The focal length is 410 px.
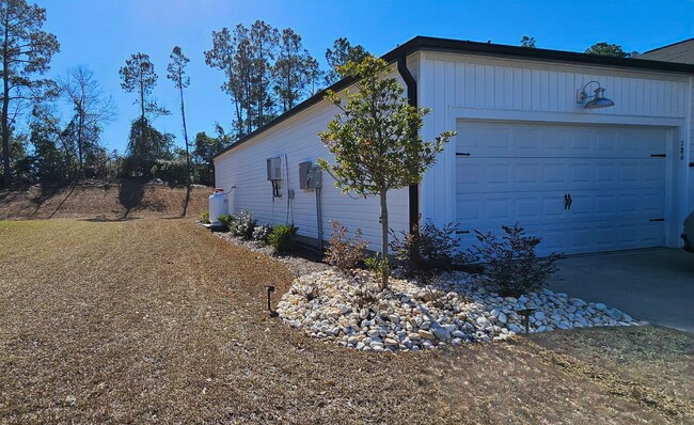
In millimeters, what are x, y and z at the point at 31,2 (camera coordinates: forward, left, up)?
(23750, 18416, 12246)

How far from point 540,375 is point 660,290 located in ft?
9.54

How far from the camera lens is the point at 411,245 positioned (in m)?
4.94

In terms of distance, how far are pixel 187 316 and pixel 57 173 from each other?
27.4 m

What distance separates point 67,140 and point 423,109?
30.0 meters

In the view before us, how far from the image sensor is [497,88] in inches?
231

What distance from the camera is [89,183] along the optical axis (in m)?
25.8

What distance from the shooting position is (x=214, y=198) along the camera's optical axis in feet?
48.1

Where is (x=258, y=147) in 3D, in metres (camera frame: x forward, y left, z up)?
(12.77, 2.77, 2.03)

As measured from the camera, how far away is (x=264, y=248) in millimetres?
9117

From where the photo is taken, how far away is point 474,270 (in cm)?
532

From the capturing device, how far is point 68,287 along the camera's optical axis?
5395 millimetres

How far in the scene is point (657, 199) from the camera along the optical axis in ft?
23.5

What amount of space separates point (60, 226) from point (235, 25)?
2204 cm

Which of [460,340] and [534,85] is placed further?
[534,85]

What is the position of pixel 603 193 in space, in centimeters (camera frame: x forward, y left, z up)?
(679, -428, 31)

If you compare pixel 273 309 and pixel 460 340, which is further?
pixel 273 309

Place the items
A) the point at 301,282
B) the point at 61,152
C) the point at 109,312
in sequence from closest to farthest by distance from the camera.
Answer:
the point at 109,312
the point at 301,282
the point at 61,152

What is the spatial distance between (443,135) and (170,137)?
31.6 meters

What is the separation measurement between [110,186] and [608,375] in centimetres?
2834

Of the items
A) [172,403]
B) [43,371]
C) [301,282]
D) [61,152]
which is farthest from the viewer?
[61,152]

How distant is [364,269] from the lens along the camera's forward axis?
574cm

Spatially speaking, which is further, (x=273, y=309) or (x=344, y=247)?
(x=344, y=247)
